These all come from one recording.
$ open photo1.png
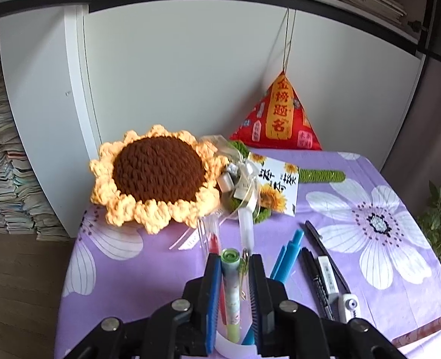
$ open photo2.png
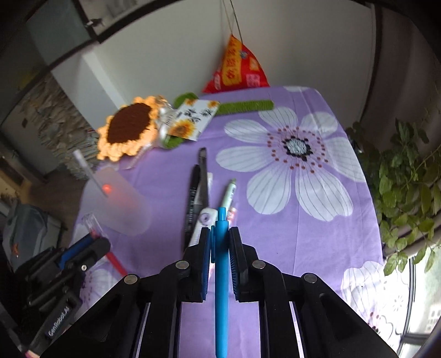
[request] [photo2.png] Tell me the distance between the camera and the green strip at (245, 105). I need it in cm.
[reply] 31.1 cm
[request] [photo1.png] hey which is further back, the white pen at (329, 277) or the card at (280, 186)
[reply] the card
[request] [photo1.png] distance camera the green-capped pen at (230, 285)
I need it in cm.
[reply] 11.6 cm
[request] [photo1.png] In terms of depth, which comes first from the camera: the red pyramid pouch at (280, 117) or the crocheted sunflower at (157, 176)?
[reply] the crocheted sunflower
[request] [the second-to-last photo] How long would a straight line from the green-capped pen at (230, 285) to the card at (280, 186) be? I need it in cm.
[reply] 24.7 cm
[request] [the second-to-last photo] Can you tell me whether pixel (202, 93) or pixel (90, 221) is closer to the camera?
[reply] pixel (90, 221)
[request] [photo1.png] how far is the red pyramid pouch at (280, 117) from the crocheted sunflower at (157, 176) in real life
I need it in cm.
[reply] 33.6 cm
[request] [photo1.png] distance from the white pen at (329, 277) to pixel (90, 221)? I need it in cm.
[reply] 34.0 cm
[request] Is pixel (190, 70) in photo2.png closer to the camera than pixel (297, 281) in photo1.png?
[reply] no
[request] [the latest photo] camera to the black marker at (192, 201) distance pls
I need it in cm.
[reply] 24.0 cm
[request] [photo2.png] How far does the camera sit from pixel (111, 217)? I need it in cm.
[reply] 19.3 cm
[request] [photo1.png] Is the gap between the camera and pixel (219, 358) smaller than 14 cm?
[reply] no
